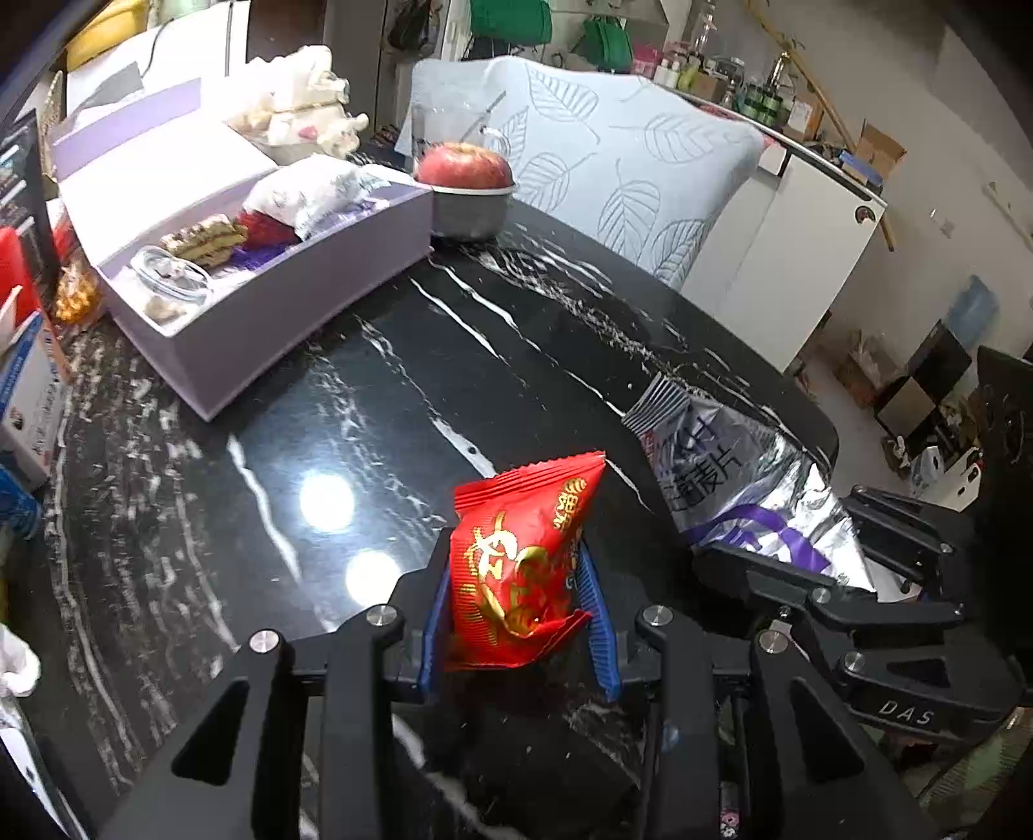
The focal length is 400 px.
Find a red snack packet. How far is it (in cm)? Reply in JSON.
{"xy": [514, 541], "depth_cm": 9.5}
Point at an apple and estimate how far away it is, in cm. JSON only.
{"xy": [450, 165], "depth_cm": 25.3}
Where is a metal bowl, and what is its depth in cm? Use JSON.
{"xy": [464, 214], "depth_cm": 28.1}
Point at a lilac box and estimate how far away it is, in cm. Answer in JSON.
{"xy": [213, 357], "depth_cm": 15.6}
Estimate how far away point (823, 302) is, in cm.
109.8
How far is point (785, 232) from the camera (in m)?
1.05
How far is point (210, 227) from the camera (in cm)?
21.6
